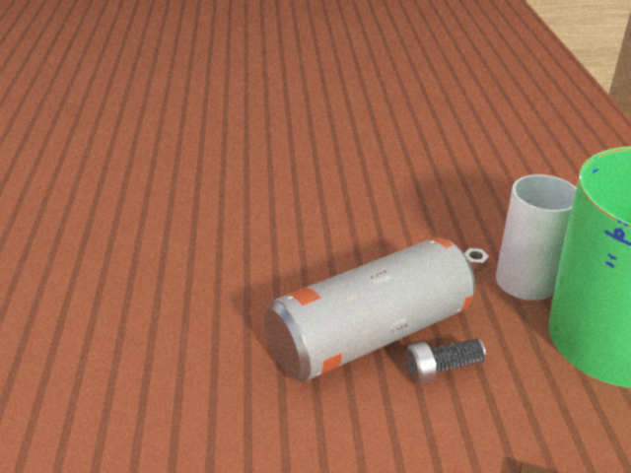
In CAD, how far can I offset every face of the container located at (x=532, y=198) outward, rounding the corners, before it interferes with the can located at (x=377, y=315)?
0.041 m
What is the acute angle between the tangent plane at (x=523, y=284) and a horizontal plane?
90 degrees
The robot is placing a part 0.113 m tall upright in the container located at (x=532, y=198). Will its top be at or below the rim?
No
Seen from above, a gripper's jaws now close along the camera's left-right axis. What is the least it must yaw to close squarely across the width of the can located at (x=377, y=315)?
59 degrees
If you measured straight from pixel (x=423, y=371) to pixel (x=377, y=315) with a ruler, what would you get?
0.043 m
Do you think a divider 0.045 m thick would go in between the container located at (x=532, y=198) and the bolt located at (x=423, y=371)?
Yes
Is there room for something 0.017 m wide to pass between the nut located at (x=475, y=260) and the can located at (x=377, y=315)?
Yes
